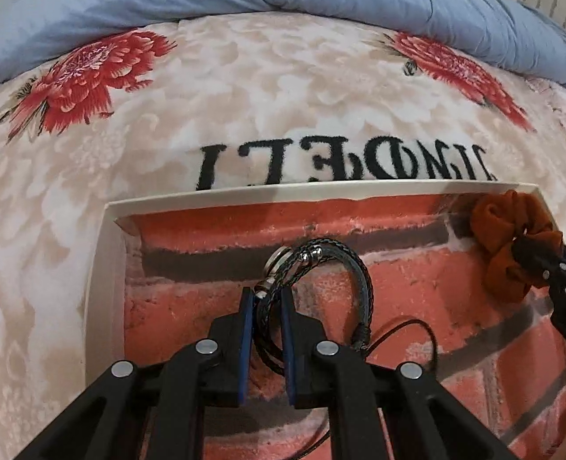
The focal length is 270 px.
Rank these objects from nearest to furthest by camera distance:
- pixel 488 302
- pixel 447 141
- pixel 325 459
pixel 325 459 → pixel 488 302 → pixel 447 141

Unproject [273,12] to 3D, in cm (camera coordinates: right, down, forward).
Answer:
(-1.0, -36.4, 35.1)

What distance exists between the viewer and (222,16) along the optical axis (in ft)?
1.10

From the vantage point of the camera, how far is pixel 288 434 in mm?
99

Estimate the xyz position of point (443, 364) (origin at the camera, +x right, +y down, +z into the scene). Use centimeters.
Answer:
(9.1, 7.5, 12.0)

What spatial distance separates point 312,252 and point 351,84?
0.20 m

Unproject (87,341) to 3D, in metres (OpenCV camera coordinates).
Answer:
(-0.078, 0.045, 0.082)

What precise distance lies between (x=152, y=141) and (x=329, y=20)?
37.4 centimetres

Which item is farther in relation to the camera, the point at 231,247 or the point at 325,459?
the point at 231,247

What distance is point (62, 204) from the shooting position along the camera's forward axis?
0.479 feet

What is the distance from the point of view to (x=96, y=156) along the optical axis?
0.17 metres

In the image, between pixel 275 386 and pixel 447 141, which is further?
pixel 447 141

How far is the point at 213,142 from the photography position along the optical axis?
0.605 feet

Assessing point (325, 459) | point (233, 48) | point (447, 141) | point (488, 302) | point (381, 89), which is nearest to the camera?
point (325, 459)

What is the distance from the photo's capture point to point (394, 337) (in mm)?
127

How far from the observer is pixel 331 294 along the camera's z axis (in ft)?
0.45

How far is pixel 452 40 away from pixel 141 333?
0.66 m

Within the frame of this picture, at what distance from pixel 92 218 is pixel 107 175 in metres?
0.04

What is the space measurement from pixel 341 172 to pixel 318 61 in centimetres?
16.9

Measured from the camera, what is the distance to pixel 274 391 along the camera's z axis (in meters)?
0.11

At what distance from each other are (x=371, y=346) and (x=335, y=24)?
45.1 centimetres

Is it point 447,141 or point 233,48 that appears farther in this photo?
point 233,48

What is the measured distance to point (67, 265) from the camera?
0.13m
